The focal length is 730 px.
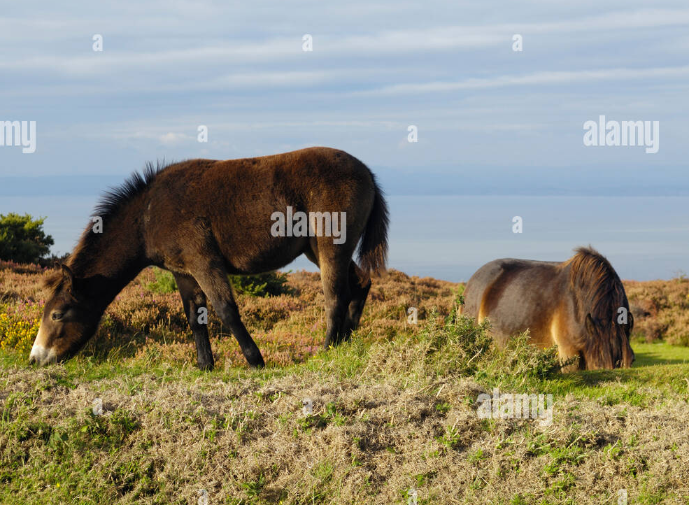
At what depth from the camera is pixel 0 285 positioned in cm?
1440

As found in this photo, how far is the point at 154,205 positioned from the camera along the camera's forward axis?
9301mm

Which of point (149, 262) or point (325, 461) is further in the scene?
point (149, 262)

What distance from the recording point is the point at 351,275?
33.4ft

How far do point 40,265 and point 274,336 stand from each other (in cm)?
1022

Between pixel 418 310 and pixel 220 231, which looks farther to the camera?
pixel 418 310

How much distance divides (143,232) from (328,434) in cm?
430

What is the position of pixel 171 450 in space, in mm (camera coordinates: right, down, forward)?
(-1450, 1659, 6047)

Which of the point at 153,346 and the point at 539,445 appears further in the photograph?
the point at 153,346

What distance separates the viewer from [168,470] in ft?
19.2

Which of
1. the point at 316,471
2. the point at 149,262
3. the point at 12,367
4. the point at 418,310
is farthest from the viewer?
the point at 418,310

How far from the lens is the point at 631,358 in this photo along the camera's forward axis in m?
9.40

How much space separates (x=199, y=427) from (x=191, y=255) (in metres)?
3.13

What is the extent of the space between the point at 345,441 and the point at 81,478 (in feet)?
7.15

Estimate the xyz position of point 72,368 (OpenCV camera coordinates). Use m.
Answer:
(-3.25, 1.39, 8.55)

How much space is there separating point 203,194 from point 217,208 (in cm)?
28

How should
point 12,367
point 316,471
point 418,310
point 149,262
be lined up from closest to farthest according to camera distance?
point 316,471 < point 12,367 < point 149,262 < point 418,310

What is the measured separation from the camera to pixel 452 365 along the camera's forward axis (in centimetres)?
814

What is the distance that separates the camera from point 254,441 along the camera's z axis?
6183 mm

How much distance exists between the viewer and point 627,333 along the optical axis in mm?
9407

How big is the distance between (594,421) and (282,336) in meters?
5.52

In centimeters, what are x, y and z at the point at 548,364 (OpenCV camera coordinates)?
(231, 127, 842)

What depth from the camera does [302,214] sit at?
939 cm
